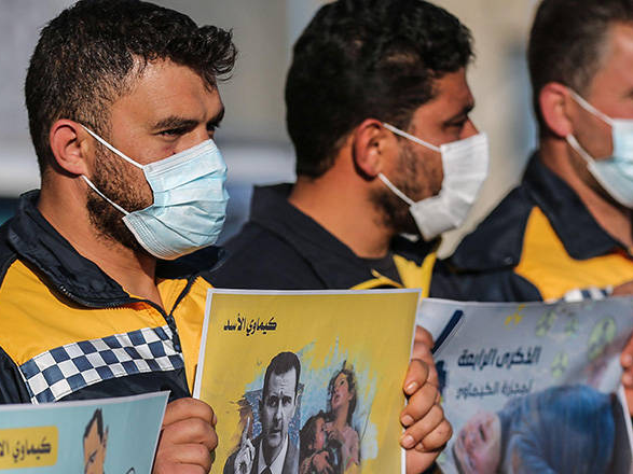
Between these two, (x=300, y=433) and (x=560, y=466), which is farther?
(x=560, y=466)

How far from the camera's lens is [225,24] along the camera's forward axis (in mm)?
6252

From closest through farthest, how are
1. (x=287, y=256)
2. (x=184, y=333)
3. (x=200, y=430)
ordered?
(x=200, y=430) < (x=184, y=333) < (x=287, y=256)

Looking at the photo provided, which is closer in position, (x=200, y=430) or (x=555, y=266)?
(x=200, y=430)

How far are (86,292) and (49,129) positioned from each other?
380 mm

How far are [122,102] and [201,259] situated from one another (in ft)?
1.85

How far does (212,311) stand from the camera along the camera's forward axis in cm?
253

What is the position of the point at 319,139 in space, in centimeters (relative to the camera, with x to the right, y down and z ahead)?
(1, -28, 386)

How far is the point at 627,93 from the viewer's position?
13.8 feet

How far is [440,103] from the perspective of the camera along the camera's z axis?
379cm

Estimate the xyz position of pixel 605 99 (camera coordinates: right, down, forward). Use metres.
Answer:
(0.91, -0.43, 4.21)

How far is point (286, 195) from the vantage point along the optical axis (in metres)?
3.96

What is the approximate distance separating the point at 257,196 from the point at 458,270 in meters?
0.64

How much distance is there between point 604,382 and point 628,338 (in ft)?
0.49

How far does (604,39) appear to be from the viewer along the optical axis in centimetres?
427

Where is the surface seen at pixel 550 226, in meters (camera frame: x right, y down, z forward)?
(0.70, -0.03, 3.97)

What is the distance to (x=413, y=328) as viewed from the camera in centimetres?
294

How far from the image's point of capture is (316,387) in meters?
2.77

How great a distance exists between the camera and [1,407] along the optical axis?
7.25ft

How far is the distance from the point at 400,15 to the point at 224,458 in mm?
1688

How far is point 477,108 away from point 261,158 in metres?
1.52

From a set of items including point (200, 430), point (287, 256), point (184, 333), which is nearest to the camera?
point (200, 430)
